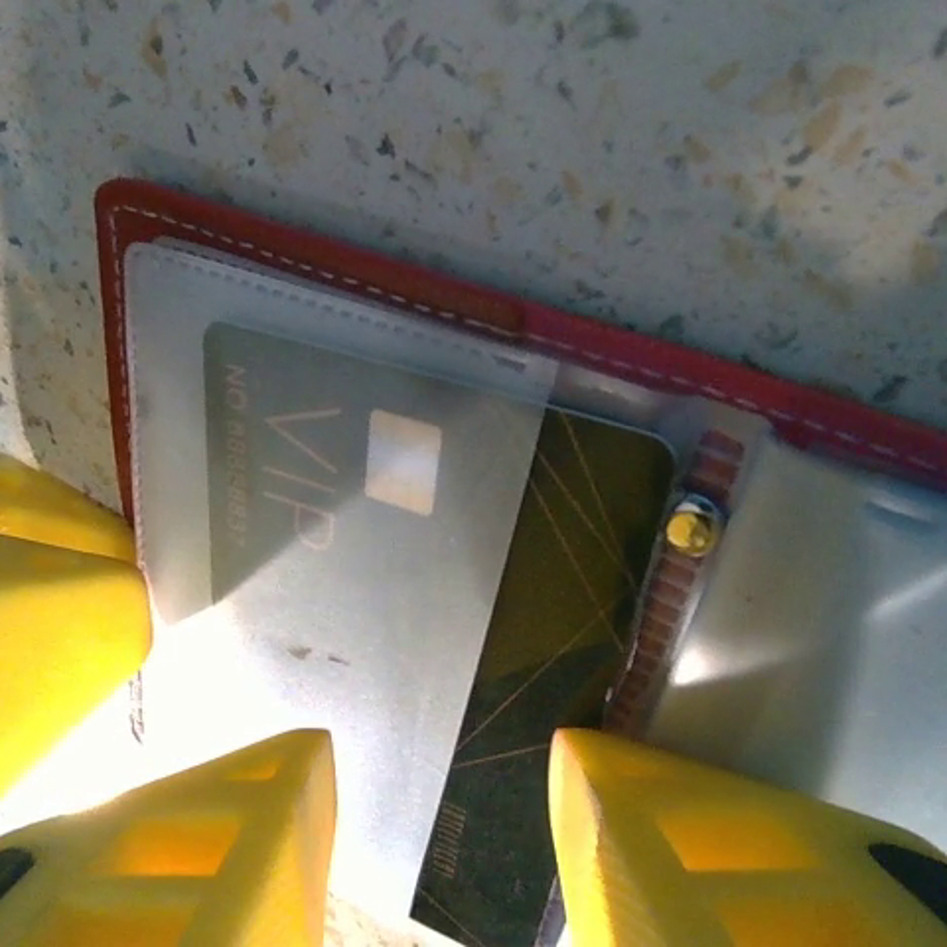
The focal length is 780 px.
The distance from the camera to the snap stud at x=691, y=529 comes out to 7.3 cm.
Aligning the fingers with the snap stud at x=691, y=529, as seen in the wrist camera, takes a vertical move of 3.6 cm up.
For alignment with the snap stud at x=691, y=529, the direction of travel is right.
